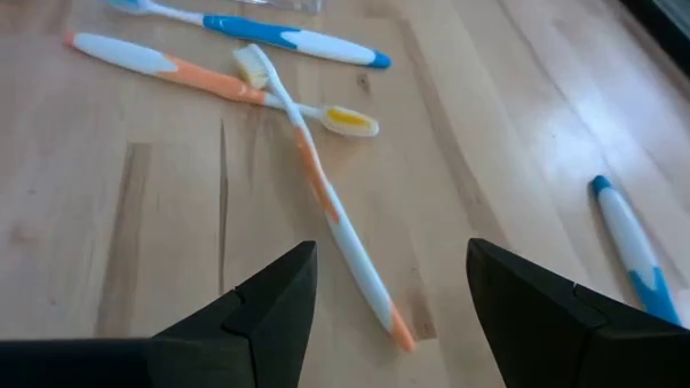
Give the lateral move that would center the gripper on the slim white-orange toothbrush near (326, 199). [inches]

I'd say 1.1 in left.

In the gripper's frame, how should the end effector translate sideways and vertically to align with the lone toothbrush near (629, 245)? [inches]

It's 5.0 in right and 1.4 in down.

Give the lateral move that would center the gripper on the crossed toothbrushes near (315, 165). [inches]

I'd say 1.4 in left.

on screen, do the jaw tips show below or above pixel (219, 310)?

The jaw tips appear above pixel (219, 310) in the photo.

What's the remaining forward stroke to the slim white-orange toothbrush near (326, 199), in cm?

7.3 cm ahead.

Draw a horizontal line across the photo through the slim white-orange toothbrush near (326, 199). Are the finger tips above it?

No.

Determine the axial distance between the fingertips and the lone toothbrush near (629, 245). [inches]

Approx. 2.9 in.

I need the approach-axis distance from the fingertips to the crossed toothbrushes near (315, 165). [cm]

Looks like 8.8 cm.

